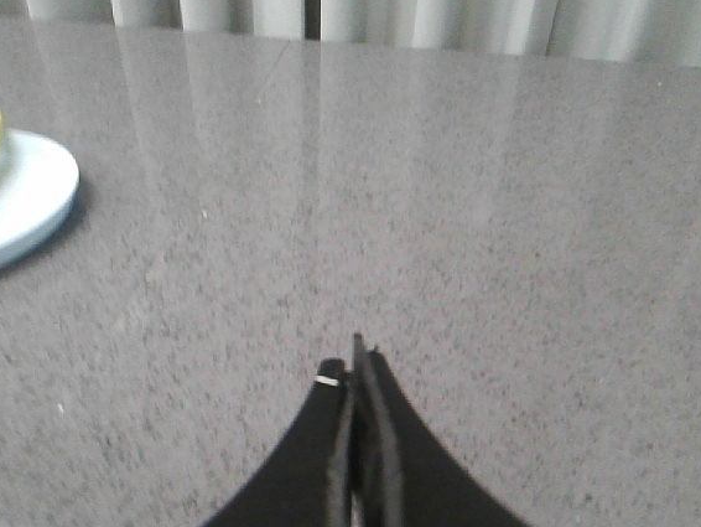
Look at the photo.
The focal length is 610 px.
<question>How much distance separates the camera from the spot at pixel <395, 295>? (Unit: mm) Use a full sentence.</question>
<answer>Seen from the camera, the spot at pixel <395, 295> lies at a depth of 351 millimetres.</answer>
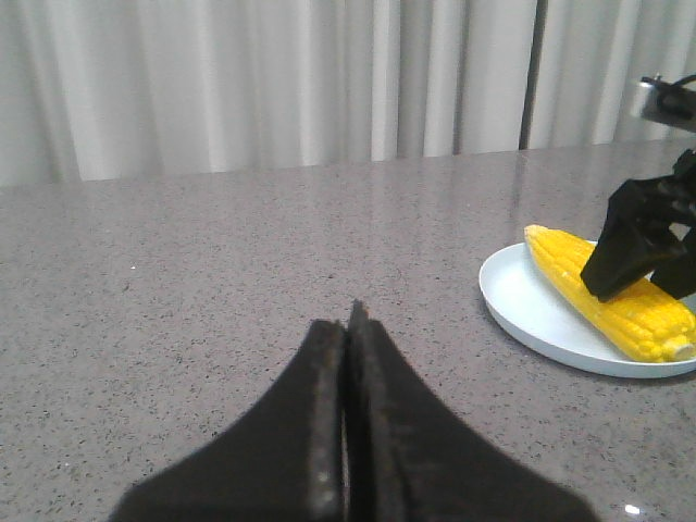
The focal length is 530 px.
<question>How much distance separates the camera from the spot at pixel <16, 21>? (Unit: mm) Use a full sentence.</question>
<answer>Seen from the camera, the spot at pixel <16, 21> lies at a depth of 666 millimetres.</answer>
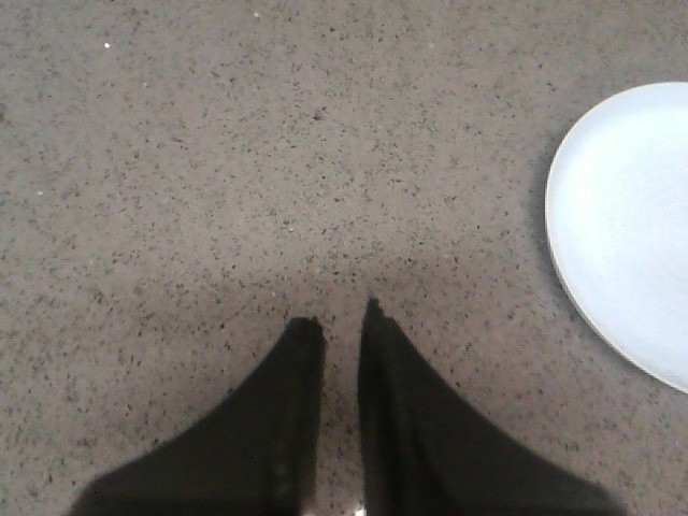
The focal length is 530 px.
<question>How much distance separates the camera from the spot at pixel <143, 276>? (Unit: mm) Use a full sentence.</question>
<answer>Seen from the camera, the spot at pixel <143, 276> lies at a depth of 278 millimetres.</answer>
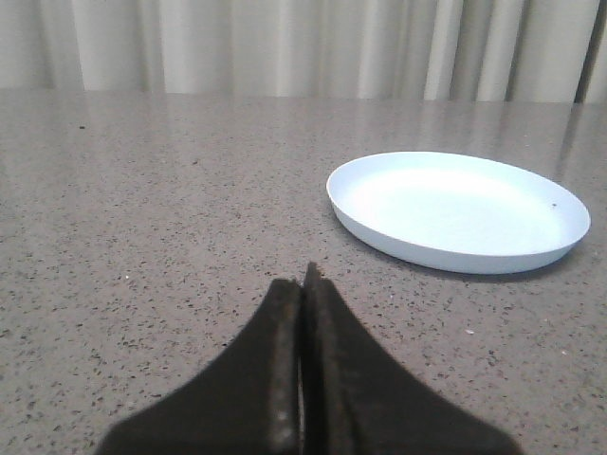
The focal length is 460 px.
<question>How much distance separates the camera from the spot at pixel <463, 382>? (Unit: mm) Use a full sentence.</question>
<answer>Seen from the camera, the spot at pixel <463, 382> lies at a depth of 206 millimetres.</answer>
